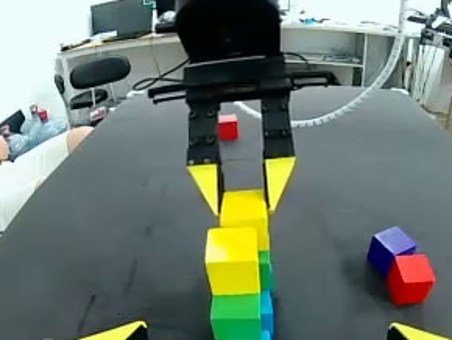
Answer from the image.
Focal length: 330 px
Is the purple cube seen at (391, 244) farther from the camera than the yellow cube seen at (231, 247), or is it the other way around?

The purple cube.

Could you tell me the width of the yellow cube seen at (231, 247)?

2.9 cm.

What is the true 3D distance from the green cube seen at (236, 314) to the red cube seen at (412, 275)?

14.9 cm.

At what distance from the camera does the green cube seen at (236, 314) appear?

18.8 cm.

